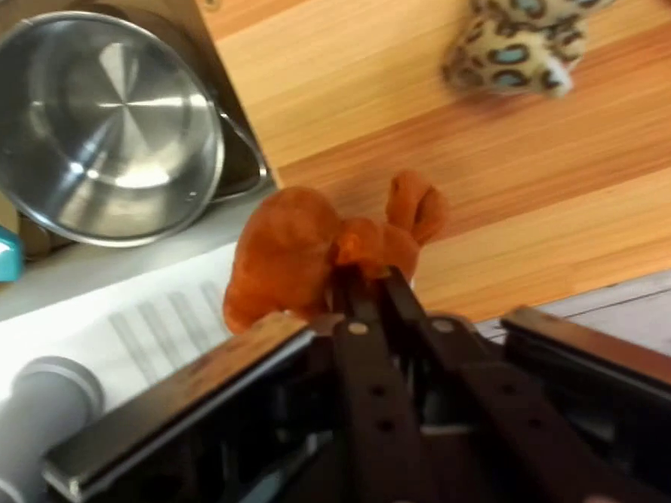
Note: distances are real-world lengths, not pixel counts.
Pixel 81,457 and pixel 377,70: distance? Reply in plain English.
About 18.7 centimeters.

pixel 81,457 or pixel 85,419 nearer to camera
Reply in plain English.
Going with pixel 81,457.

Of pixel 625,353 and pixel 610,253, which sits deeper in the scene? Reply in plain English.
That's pixel 610,253.

